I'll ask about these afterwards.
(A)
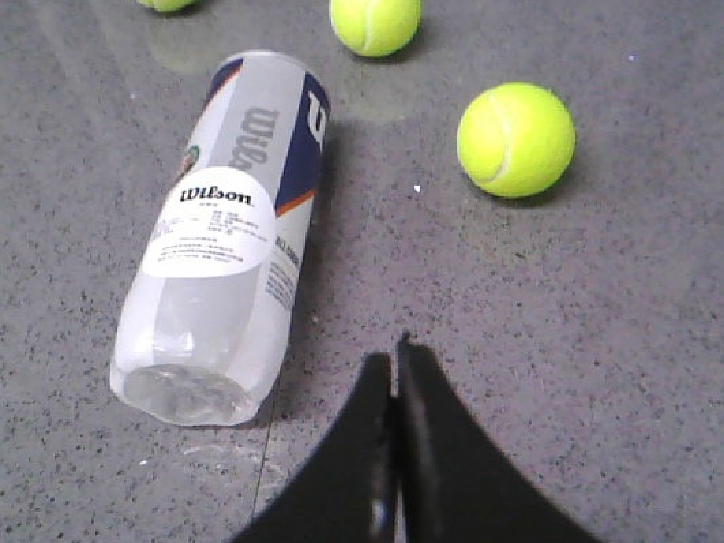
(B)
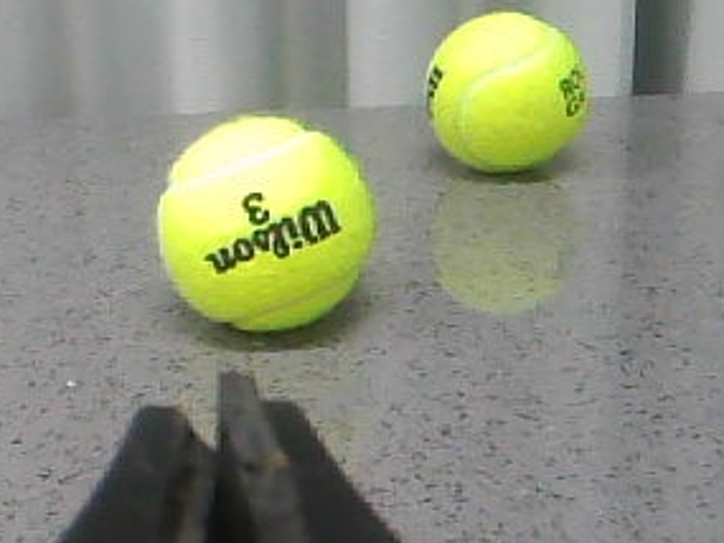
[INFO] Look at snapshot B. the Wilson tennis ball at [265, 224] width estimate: 67 mm
